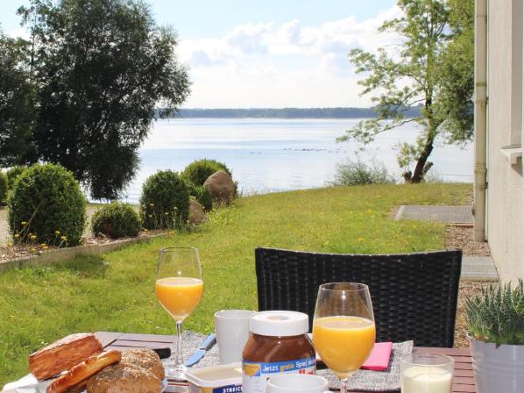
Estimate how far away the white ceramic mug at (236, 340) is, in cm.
202.9
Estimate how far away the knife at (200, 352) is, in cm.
226.0
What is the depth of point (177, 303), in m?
2.193
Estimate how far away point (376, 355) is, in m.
2.184
